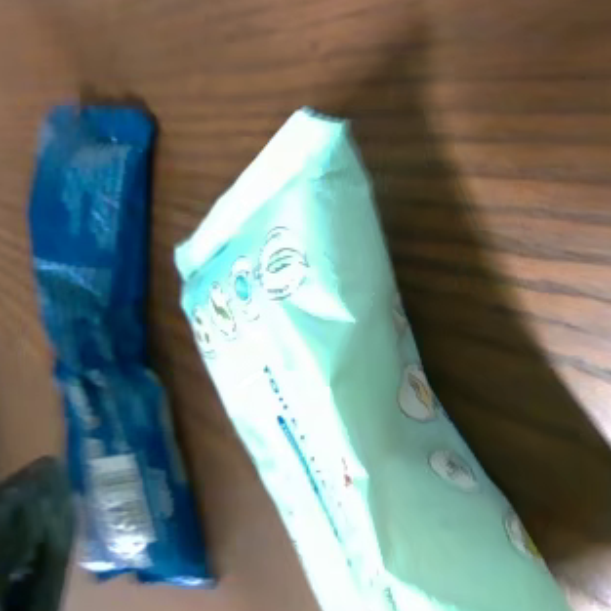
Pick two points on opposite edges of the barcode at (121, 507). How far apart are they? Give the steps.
Physical size ≈ 3.5 cm
Edge pixels: (109, 457), (132, 550)
Size in the image = √((132 - 109)² + (550 - 457)²) = 96 px
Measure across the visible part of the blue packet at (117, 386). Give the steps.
Physical size ≈ 17.5 cm
Edge pixels: (83, 107), (142, 579)
Size in the image = √((142 - 83)² + (579 - 107)²) = 476 px
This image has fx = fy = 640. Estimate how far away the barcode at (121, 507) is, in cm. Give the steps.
Depth = focal length · physical size / size in the image = 640 · 3.5 / 96 = 23.3 cm
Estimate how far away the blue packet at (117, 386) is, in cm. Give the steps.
Depth = focal length · physical size / size in the image = 640 · 17.5 / 476 = 23.5 cm
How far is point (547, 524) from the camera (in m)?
0.129
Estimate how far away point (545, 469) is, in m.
0.127
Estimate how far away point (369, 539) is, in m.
0.112
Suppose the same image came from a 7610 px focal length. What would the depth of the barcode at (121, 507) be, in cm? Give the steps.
Depth = focal length · physical size / size in the image = 7610 · 3.5 / 96 = 277.4 cm
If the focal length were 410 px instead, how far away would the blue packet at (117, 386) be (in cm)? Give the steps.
Depth = focal length · physical size / size in the image = 410 · 17.5 / 476 = 15.1 cm
